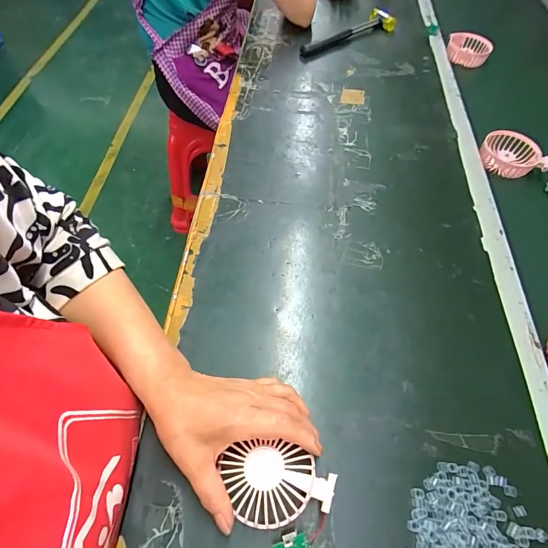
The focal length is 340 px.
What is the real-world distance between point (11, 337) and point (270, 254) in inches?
11.60

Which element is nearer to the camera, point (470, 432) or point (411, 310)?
point (470, 432)

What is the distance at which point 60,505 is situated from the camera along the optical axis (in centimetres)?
21.1

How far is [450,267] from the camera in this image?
0.441m

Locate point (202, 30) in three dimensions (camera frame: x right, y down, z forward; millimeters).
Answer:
(-155, -531, 766)

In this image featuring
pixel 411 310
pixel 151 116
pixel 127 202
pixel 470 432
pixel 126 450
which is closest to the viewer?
pixel 126 450

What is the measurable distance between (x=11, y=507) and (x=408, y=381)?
341 mm

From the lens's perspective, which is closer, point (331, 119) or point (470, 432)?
point (470, 432)

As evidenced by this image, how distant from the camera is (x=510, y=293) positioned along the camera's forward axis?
0.426 metres

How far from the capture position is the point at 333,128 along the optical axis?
1.913 ft

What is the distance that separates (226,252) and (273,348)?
0.144 metres

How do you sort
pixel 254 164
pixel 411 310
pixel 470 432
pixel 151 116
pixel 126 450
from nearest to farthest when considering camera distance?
pixel 126 450, pixel 470 432, pixel 411 310, pixel 254 164, pixel 151 116

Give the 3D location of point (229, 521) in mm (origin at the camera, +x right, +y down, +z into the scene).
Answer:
(-35, 199, 268)

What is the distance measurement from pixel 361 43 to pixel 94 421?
2.657 feet

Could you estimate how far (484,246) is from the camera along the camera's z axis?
464 millimetres

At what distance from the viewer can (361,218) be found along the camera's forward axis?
485 mm

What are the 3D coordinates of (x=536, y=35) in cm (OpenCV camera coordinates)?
(86.7, -78.5, 116.2)

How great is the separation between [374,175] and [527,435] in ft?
1.245

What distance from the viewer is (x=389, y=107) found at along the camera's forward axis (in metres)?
0.619

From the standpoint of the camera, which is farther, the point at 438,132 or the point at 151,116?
the point at 151,116

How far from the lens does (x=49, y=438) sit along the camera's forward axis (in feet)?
0.732

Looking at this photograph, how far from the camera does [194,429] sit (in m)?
0.279

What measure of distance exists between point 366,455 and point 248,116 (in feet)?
1.760
